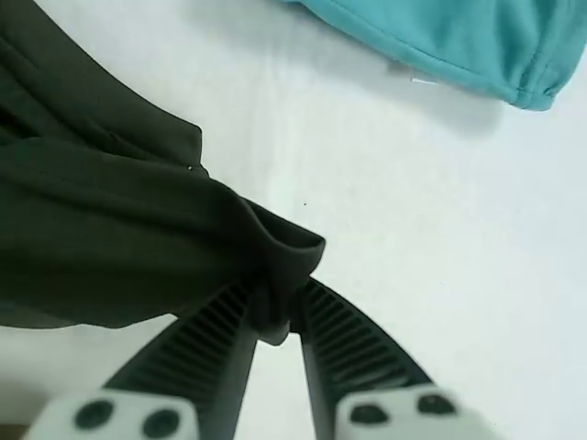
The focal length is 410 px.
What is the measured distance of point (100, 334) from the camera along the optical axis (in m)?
0.17

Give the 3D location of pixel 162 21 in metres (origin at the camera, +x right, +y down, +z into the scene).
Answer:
(-0.055, -0.078, 0.164)

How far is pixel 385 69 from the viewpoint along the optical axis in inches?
7.46

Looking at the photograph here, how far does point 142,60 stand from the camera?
0.537 ft

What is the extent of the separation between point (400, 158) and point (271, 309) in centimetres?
10.5

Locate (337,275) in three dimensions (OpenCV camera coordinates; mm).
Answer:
(16, 26, 196)

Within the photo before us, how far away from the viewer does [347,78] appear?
0.609ft

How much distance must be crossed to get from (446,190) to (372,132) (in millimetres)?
48

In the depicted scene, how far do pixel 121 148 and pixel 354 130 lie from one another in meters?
0.10

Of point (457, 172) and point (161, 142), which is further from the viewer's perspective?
point (457, 172)

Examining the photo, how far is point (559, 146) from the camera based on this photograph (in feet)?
0.72

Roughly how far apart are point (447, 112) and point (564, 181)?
8.1cm

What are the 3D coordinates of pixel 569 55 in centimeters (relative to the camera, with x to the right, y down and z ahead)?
(11.1, -6.9, 17.2)

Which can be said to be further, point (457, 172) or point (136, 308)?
point (457, 172)

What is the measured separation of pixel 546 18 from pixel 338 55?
3.36 inches

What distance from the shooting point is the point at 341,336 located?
0.10 metres

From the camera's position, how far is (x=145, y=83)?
0.17 metres

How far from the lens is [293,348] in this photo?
0.20 metres

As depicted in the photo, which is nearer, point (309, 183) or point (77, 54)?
point (77, 54)

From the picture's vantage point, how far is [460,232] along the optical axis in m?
0.21

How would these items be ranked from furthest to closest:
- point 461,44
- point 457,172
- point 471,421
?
point 457,172
point 461,44
point 471,421

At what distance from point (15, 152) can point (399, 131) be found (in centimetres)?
15.4

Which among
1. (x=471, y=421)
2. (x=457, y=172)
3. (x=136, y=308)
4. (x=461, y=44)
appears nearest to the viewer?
(x=471, y=421)
